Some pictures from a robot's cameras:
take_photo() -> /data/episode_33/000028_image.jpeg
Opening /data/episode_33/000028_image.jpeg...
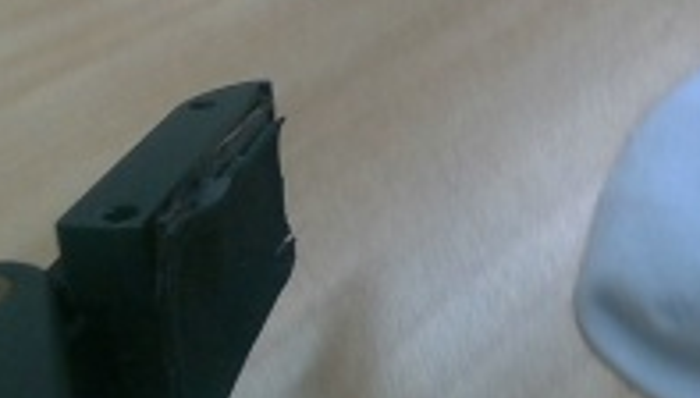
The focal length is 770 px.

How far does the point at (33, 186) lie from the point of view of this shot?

15 centimetres

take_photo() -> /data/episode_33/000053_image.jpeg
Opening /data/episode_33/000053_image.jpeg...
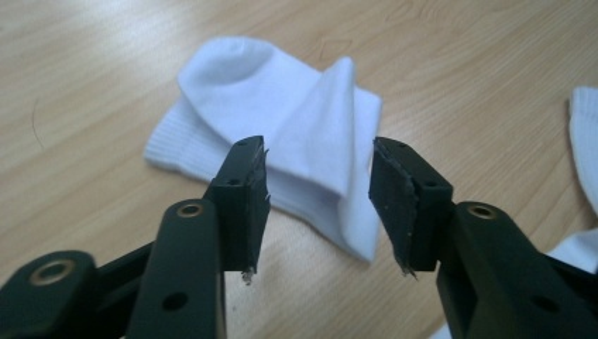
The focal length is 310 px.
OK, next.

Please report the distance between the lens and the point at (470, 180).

17 centimetres

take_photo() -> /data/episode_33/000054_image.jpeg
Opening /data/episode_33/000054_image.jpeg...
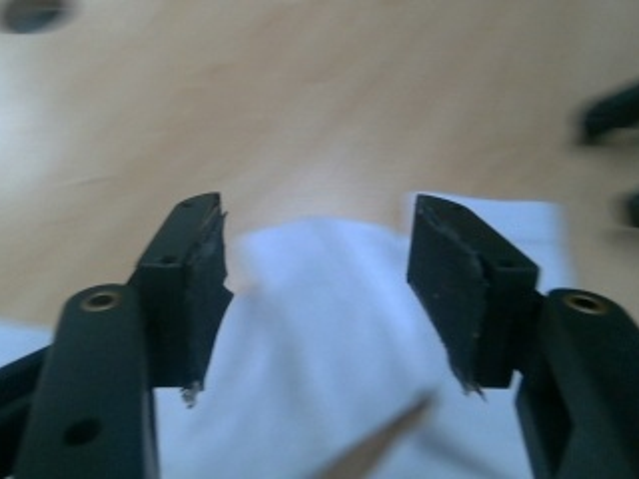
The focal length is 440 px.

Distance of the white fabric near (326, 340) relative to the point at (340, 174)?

9 centimetres

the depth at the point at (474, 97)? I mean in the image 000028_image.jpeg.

15 centimetres

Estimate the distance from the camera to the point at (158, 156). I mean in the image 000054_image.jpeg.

22 centimetres

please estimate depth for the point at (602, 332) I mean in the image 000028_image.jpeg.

12 centimetres

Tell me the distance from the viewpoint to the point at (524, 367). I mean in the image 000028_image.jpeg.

13 centimetres

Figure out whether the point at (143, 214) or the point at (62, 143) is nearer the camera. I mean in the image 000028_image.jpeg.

The point at (143, 214)

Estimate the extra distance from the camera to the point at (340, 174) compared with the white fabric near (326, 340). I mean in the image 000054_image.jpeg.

4 centimetres

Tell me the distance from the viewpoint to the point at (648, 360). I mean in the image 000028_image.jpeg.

12 centimetres

